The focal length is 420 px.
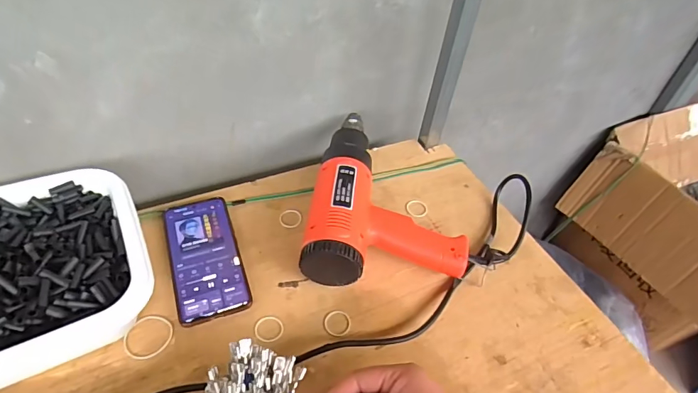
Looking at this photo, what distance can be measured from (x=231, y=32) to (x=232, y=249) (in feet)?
0.875

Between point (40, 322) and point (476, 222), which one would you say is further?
point (476, 222)

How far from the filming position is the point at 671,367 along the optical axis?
4.048 feet

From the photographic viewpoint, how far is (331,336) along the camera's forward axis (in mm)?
453

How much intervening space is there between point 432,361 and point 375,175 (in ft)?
0.956

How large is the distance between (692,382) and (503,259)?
3.756ft

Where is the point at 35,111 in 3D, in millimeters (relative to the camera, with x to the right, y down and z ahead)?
(-357, -97, 481)

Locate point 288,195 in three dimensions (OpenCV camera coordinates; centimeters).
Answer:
(-8.4, -0.1, 58.7)

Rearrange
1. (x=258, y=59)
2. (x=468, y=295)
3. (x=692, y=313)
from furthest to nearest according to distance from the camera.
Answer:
1. (x=692, y=313)
2. (x=258, y=59)
3. (x=468, y=295)

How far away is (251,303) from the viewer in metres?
0.469

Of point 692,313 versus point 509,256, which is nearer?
point 509,256

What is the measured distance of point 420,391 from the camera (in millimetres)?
328

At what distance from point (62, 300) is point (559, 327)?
510mm

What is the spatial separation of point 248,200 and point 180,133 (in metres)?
0.132

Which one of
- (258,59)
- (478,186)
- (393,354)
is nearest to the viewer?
(393,354)

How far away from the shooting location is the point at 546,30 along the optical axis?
30.01 inches

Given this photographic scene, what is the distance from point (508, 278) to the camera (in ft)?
1.704

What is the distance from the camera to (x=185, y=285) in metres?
0.472

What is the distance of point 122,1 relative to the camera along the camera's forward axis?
0.446 metres

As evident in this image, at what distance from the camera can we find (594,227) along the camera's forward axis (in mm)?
1176

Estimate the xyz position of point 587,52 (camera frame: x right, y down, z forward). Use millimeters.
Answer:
(495, -299, 887)

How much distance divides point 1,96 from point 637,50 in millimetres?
1184

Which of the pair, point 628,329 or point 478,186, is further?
point 628,329
